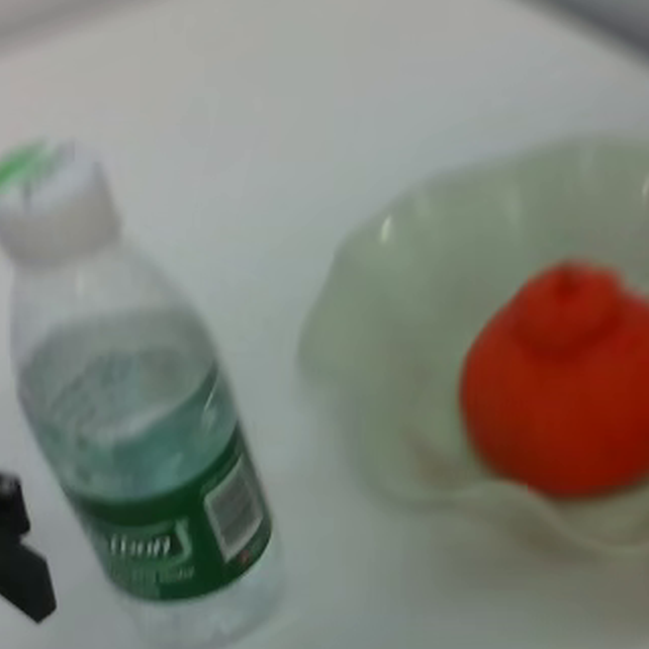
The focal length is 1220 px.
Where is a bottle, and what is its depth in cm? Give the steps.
Pixel: (138, 443)
Opposite edges: (35, 439), (217, 348)
Size in the image = √((217 - 35)² + (439 - 348)²) = 203 px
Real size ≈ 5.8 cm
Depth = focal length × real size / size in the image = 1220 × 5.8 / 203 = 34.9 cm
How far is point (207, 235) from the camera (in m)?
0.594
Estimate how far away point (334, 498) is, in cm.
45.8
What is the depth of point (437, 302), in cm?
49.4
